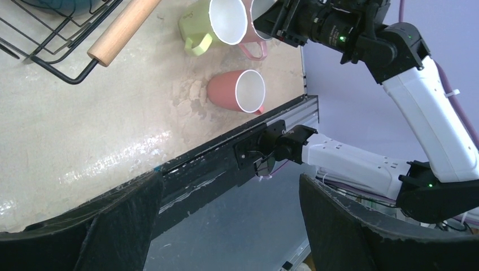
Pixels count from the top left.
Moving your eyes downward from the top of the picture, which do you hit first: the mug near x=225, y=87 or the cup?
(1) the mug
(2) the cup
2

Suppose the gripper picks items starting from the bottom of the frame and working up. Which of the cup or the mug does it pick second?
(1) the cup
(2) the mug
1

